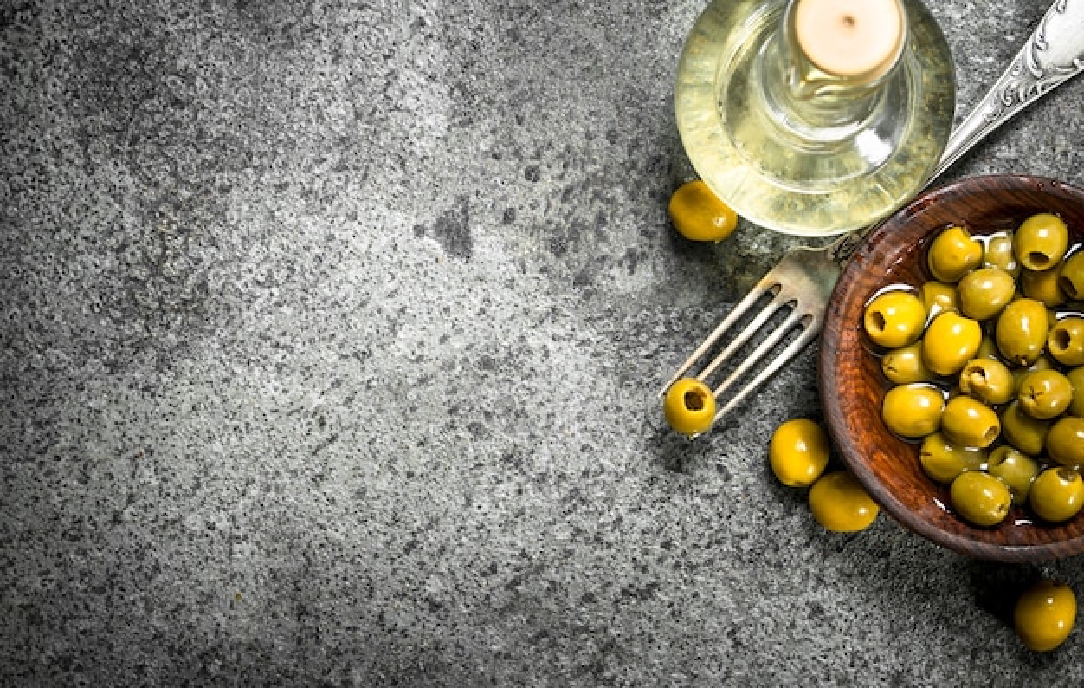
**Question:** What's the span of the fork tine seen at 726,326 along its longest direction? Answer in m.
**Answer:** 0.051 m

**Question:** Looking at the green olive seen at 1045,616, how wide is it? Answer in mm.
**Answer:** 19 mm

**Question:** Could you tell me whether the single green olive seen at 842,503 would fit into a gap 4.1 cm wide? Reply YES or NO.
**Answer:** YES

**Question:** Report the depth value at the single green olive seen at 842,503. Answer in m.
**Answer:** 0.562 m

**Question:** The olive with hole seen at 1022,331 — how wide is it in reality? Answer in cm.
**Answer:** 1.4 cm

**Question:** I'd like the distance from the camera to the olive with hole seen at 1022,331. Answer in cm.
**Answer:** 53.2 cm

